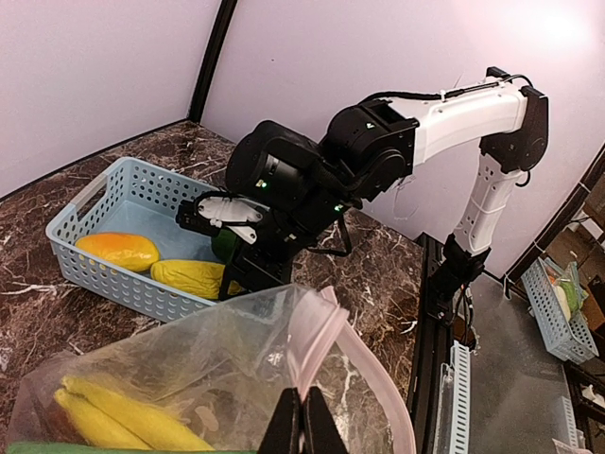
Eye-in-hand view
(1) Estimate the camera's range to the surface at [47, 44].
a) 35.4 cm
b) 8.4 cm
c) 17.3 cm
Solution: a)
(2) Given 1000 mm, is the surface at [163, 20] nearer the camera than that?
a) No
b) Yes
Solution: b)
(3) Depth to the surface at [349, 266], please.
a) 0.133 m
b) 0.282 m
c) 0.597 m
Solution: c)
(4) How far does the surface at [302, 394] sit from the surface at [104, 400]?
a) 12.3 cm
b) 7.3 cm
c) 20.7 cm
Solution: c)
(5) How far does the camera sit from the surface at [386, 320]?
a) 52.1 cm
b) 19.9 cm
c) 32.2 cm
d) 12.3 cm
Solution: a)
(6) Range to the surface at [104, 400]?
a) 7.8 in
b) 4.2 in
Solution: a)
